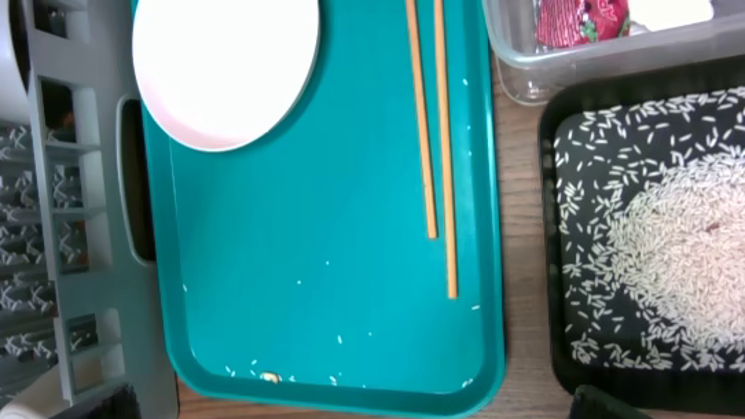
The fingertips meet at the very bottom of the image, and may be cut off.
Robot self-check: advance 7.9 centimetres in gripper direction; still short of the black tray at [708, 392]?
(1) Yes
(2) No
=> (1)
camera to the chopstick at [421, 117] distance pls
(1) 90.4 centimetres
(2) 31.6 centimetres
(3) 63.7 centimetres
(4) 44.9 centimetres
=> (2)
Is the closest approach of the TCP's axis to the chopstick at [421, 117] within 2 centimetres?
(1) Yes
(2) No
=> (2)
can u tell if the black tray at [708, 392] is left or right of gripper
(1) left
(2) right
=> (2)
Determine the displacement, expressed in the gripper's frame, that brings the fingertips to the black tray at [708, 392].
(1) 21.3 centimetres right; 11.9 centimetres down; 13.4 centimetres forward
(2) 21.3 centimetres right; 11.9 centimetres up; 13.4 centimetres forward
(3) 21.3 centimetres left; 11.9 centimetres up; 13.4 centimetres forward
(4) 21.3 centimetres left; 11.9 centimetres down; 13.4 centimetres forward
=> (1)
